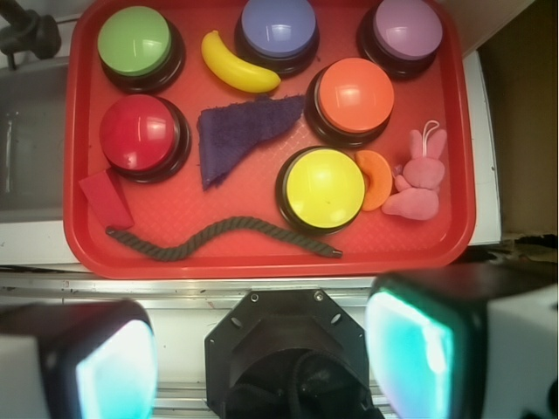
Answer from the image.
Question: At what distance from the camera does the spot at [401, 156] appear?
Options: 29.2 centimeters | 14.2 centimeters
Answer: 29.2 centimeters

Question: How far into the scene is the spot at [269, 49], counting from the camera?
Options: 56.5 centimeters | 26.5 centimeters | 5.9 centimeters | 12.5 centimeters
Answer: 26.5 centimeters

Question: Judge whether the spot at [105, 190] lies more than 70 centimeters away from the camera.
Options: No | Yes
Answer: No

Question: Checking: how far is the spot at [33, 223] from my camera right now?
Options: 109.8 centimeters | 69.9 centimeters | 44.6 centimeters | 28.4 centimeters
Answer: 28.4 centimeters

